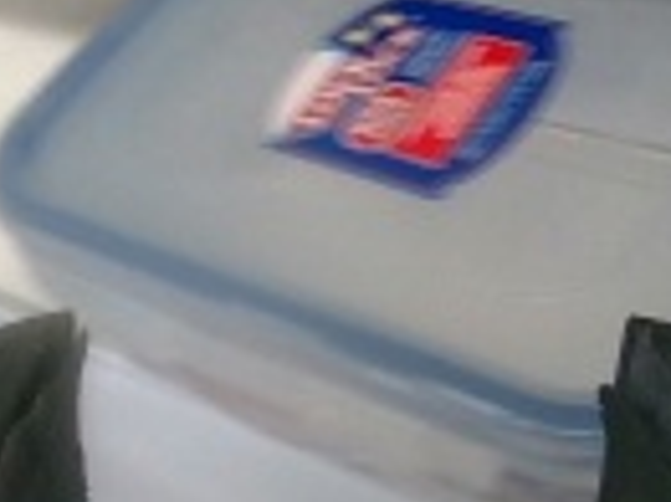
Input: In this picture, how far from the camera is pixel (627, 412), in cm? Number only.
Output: 10.0
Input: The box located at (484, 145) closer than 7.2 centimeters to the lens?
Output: No
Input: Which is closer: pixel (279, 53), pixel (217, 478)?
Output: pixel (279, 53)
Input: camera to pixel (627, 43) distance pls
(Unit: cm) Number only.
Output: 16.4
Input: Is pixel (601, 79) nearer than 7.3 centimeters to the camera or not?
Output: No
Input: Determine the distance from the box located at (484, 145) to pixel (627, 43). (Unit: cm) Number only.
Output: 2.7
